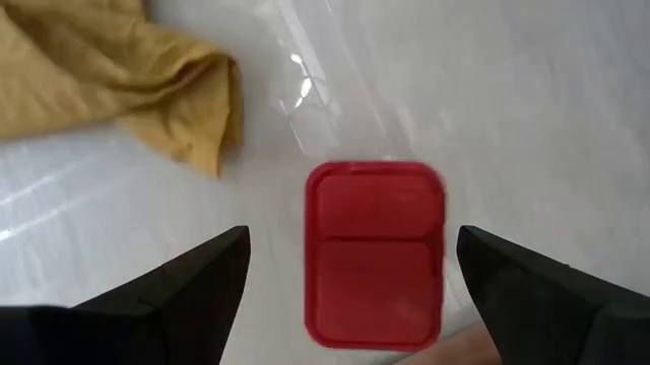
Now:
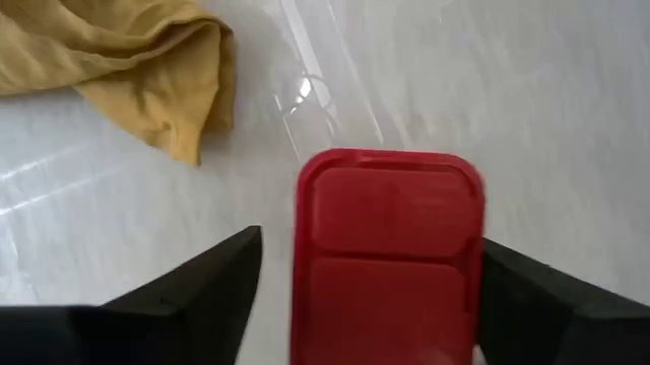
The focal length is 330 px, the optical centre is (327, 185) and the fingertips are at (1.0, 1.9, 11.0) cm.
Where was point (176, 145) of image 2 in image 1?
[199, 161]
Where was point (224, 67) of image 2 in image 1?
[233, 94]
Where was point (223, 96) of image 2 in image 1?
[234, 118]
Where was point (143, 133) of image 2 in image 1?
[171, 152]
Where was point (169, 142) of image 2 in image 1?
[193, 159]
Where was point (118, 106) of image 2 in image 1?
[149, 133]
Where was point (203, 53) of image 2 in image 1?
[215, 83]
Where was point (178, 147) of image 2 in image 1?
[201, 162]
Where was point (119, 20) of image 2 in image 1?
[144, 62]
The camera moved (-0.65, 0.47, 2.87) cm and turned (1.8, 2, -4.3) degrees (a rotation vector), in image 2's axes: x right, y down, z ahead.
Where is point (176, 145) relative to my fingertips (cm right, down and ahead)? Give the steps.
Match in image 1: (199, 161)
Lens distortion: small
Corrected for the turn = (199, 161) rotated by (-1.8, -2, 4.3) degrees = (188, 161)
Shift in y = 161 - 145 = 16 px
Pixels from centre = 161 - 185 = -24 px
Depth = (focal length * move down - pixels from centre * move ahead) / shift = (330 * 0.47 - (-24) * 2.87) / 16 = (155.1 - (-68.88)) / 16 = 223.98 / 16 = 14.0 cm
Right of the camera = (x - centre x) * depth / focal length = (176 - 327) * 14.0 / 330 = -6.4 cm
Down from the camera = (y - centre y) * depth / focal length = (145 - 185) * 14.0 / 330 = -1.7 cm
From the fingertips = (right, down, depth) - fingertips = (-6.4, -1.7, 14.0) - (1.0, 1.9, 11.0) = (-7.4, -3.6, 3.0) cm
Is that point where the fingertips would close? no
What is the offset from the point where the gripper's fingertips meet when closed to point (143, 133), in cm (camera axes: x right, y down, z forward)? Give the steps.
Match in image 1: (171, 152)
Lens distortion: small
Corrected for the turn = (171, 152) rotated by (-1.8, -2, 4.3) degrees = (160, 150)
Shift in x = 160 - 143 = 17 px
Pixels from centre = 160 - 327 = -167 px
Depth = (focal length * move right - pixels from centre * move ahead) / shift = (330 * (-0.65) - (-167) * 2.87) / 17 = (-214.5 - (-479.29)) / 17 = 264.79 / 17 = 15.6 cm
Right of the camera = (x - centre x) * depth / focal length = (143 - 327) * 15.6 / 330 = -8.7 cm
Down from the camera = (y - centre y) * depth / focal length = (133 - 185) * 15.6 / 330 = -2.5 cm
From the fingertips = (right, down, depth) - fingertips = (-8.7, -2.5, 15.6) - (1.0, 1.9, 11.0) = (-9.7, -4.4, 4.6) cm
Is that point where the fingertips would close? no
